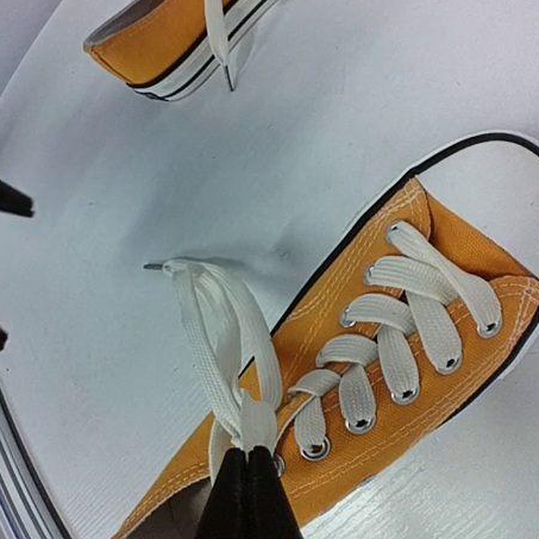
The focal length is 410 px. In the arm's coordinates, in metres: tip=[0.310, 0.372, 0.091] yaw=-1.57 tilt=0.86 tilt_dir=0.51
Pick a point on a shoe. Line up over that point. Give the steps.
Shoe: pixel (419, 325)
Spot straight below the gripper: (306, 437)
Error right in the image ~ 0.036 m
Error up in the image ~ 0.034 m
Image right, in the arm's axes = (cos(yaw), sin(yaw)) = (cos(-1.57), sin(-1.57)) = (0.001, -1.000)
Image up, in the arm's axes = (-sin(yaw), cos(yaw)) = (1.000, 0.001)
Move = error right * image right + error up * image up = 0.036 * (0.001, -1.000) + 0.034 * (1.000, 0.001) = (0.034, -0.036) m
Goal = tip + move = (0.310, 0.372) + (0.034, -0.036) = (0.344, 0.336) m
Length of the move = sqrt(0.034**2 + (-0.036)**2) = 0.050 m
Already lined up (within 0.02 m)? 0.050 >= 0.02, so no
